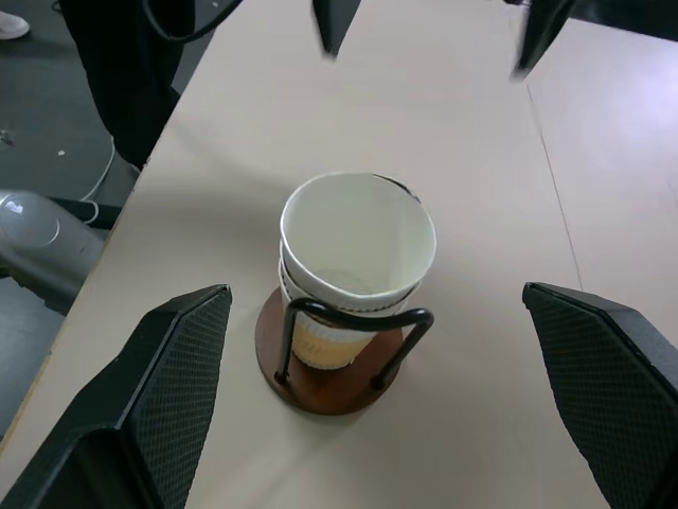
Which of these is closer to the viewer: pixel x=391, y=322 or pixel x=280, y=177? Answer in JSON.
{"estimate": "pixel x=391, y=322"}
